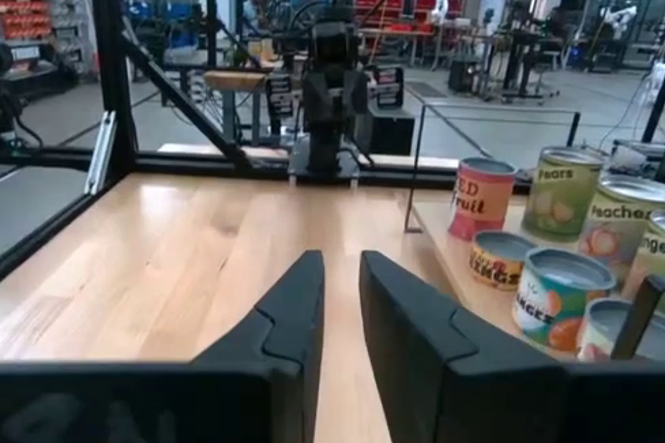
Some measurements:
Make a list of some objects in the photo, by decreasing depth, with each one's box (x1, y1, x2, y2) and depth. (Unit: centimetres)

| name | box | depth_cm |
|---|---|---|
| wooden workbench | [413, 196, 575, 360] | 56.9 |
| tin can | [522, 147, 604, 241] | 49.3 |
| tin can | [448, 158, 516, 241] | 48.4 |
| tin can | [469, 230, 536, 290] | 41.3 |
| tin can | [512, 248, 616, 352] | 33.4 |

